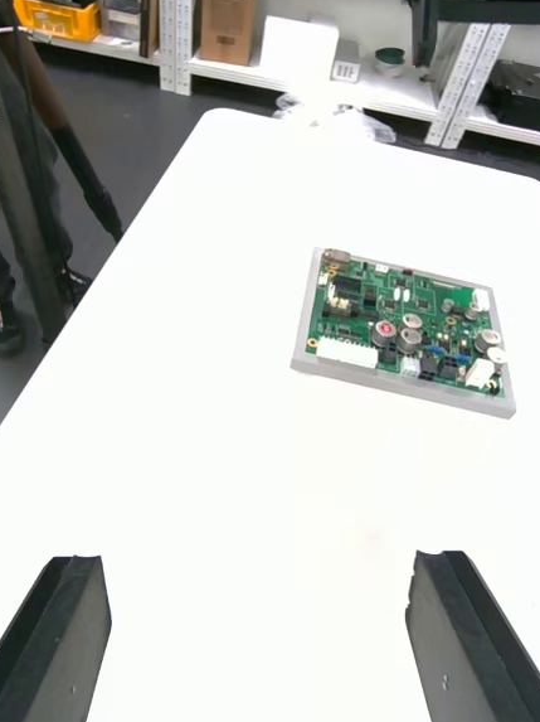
- Please report the distance between the lens and the spot at pixel (176,231).
- The camera is 74.9cm from the spot at pixel (176,231).
- Work out how far the spot at pixel (320,216) is from the camera's viewpoint.
- Depth: 82.8cm.
- Which is farther away in this picture, the spot at pixel (324,263) or the spot at pixel (291,6)?
- The spot at pixel (291,6) is further.
- How far off is the spot at pixel (173,126) from whoever took this picture?
- Around 221.7cm.
- Please estimate how far the spot at pixel (363,415) lies from the spot at pixel (173,126).
- 206.2cm or so.
- Can you tell how far the spot at pixel (363,415) is from the camera?
- Close to 58.8cm.
